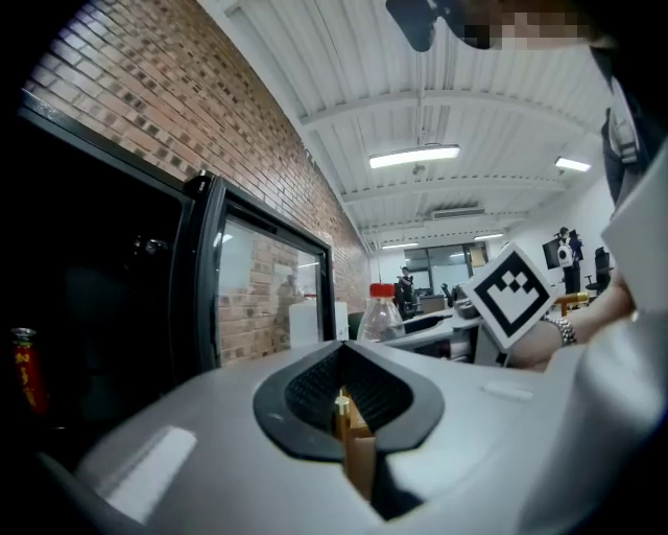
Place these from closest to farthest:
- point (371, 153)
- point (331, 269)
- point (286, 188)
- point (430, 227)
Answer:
point (331, 269), point (286, 188), point (371, 153), point (430, 227)

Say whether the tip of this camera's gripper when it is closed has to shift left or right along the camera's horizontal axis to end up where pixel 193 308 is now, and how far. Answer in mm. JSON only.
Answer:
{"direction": "left", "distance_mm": 169}

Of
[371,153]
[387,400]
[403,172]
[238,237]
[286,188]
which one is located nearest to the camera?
[387,400]

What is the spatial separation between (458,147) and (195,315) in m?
2.520

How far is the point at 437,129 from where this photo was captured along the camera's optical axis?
4.970ft

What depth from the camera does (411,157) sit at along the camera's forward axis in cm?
162.1

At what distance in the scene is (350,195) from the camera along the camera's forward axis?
2998 mm

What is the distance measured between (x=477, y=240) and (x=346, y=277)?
13.726 feet

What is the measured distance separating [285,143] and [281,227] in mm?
1263

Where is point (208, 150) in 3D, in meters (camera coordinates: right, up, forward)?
(-0.575, 0.503, 0.497)

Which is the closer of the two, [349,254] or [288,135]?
[288,135]

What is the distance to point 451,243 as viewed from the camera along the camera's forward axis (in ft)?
12.682

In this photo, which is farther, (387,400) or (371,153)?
(371,153)

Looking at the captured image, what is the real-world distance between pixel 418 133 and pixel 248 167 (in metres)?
2.065

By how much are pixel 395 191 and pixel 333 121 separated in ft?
5.827

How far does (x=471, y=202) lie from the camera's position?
9.998 ft

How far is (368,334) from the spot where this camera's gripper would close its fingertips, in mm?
71

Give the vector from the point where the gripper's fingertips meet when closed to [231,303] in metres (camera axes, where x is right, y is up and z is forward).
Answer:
(-0.171, -0.007, 0.103)

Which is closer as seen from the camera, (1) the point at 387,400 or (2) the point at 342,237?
(1) the point at 387,400

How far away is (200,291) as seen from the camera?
0.147 meters

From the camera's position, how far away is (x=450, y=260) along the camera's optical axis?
12.646 ft

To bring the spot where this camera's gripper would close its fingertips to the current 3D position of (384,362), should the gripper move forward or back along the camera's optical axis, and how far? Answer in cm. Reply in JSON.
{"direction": "back", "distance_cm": 3.8}

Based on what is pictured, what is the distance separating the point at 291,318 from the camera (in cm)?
34.7

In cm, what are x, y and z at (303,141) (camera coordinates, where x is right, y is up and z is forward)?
(-36.5, 129.7, 141.5)

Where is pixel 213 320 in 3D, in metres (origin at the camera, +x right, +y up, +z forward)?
(-0.155, -0.070, 0.163)

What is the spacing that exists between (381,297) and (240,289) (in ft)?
0.709

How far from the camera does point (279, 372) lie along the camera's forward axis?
0.207 feet
